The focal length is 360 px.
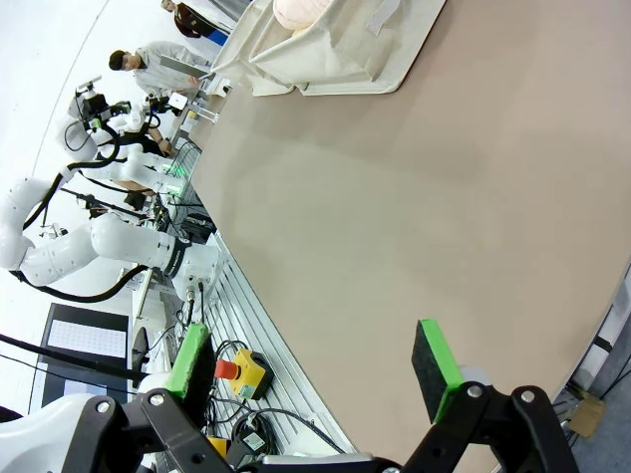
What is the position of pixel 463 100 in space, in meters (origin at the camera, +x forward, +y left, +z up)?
(0.312, -0.142, 0.132)

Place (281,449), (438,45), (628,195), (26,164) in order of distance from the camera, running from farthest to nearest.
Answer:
(26,164) > (281,449) > (438,45) > (628,195)

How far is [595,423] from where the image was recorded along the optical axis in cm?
22.1

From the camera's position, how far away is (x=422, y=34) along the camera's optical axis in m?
0.381

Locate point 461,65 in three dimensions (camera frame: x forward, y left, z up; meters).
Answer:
(0.327, -0.151, 0.180)

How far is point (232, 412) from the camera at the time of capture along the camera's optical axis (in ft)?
2.428

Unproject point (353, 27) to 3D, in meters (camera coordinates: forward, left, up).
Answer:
(0.351, -0.041, 0.231)

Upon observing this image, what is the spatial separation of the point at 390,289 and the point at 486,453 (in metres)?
0.165

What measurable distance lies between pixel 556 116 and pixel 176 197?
202.2 centimetres

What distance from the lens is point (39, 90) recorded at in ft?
11.311

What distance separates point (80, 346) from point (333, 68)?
4.082 feet

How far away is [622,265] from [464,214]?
13.6 cm

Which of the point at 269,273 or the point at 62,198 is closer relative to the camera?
the point at 269,273

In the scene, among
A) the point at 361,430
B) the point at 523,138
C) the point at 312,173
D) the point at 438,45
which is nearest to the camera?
the point at 523,138

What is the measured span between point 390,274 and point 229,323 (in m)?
0.674

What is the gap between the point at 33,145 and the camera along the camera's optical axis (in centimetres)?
361.3

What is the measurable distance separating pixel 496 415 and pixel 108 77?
204.28 inches

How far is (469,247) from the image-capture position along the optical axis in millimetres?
263

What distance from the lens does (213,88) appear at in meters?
2.302

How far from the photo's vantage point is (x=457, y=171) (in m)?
0.294

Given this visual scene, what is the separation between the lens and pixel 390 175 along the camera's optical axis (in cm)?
36.6

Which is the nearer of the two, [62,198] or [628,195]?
[628,195]
